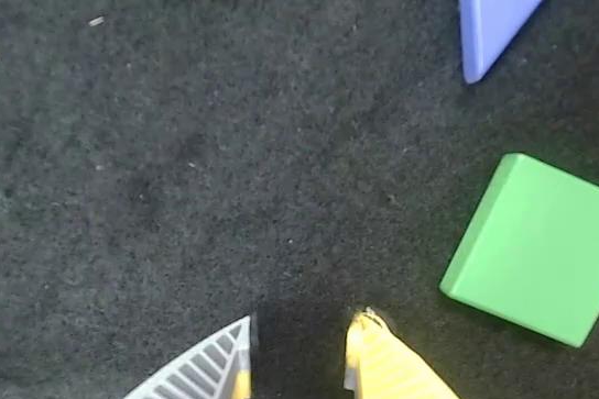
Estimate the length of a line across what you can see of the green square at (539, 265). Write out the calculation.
Real size ≈ 3.9 cm
Endpoints: (514, 322), (578, 178)
Apparent size = √((578 − 514)² + (322 − 178)²) = 158 px
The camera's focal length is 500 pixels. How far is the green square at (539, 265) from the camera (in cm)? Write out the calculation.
Distance from the camera = focal length × real size / apparent size = 500 × 3.9 / 158 = 12.3 cm
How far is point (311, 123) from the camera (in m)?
0.13
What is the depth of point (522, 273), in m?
0.13
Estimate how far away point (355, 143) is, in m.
0.13
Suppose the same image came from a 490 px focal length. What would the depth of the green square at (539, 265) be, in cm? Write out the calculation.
Distance from the camera = focal length × real size / apparent size = 490 × 3.9 / 158 = 12.1 cm
